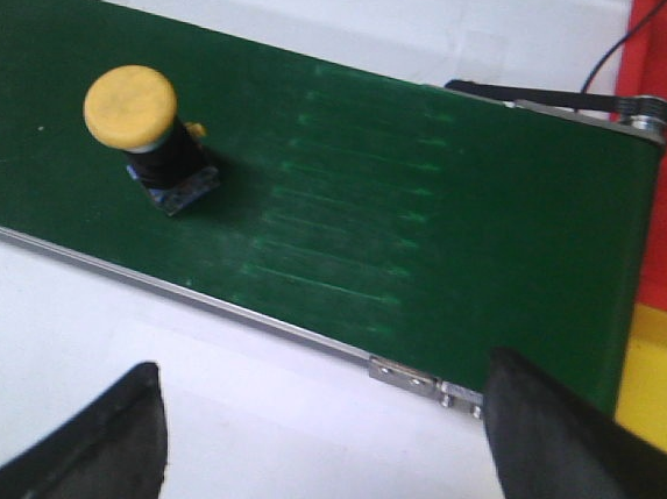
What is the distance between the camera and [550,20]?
0.408 m

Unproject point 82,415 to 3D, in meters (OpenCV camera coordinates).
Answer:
(-0.040, 0.026, 0.090)

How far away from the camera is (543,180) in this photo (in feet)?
0.969

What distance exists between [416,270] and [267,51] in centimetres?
15.2

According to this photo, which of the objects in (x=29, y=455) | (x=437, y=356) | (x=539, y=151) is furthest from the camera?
(x=539, y=151)

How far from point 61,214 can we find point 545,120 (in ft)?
0.854

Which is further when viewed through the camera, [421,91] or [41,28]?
[41,28]

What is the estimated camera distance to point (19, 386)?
34.7 centimetres

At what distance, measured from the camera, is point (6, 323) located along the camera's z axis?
35.9 centimetres

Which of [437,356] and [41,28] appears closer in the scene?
[437,356]

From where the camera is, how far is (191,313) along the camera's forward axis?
357 mm

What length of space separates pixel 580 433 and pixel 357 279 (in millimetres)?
204

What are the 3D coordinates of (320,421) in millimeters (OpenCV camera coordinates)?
(-7, 100, 333)

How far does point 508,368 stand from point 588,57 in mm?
358

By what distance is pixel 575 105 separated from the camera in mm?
314

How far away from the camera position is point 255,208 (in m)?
0.299

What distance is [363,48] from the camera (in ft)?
1.337

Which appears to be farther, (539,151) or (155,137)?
(539,151)

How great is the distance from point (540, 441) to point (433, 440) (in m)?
0.249

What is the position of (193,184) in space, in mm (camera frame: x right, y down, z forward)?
(-71, -33, 288)

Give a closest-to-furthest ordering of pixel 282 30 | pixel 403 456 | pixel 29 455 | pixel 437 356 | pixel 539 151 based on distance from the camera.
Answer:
pixel 29 455 < pixel 437 356 < pixel 539 151 < pixel 403 456 < pixel 282 30

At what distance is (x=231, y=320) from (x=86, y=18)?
0.202 m

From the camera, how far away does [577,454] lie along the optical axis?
80 mm
